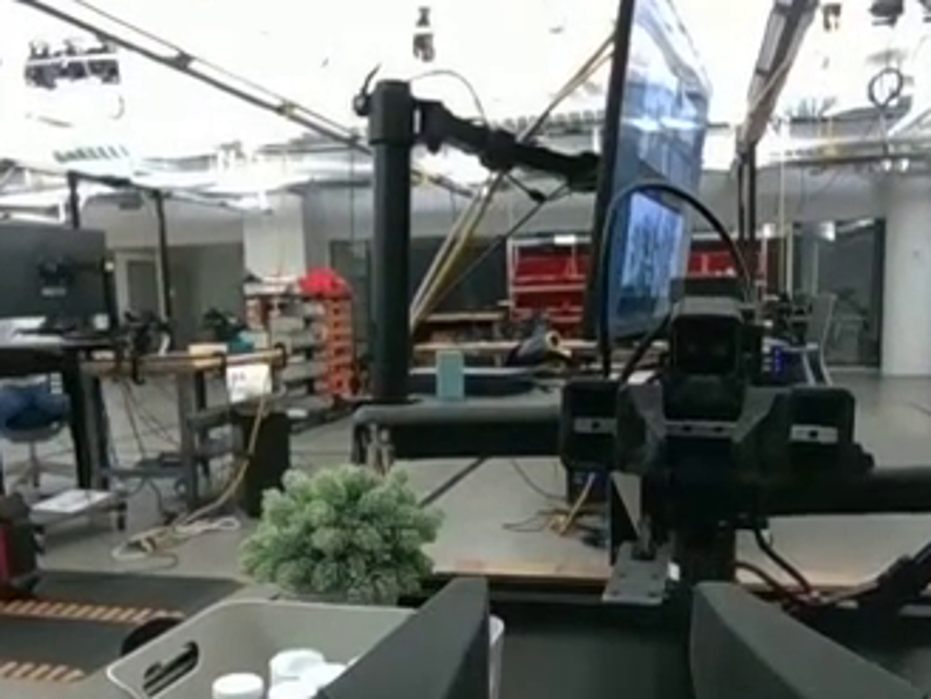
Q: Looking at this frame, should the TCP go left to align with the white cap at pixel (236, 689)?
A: Yes
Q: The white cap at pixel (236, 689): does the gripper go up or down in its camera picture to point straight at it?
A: Down
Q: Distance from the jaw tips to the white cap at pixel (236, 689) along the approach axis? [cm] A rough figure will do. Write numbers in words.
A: Thirty centimetres
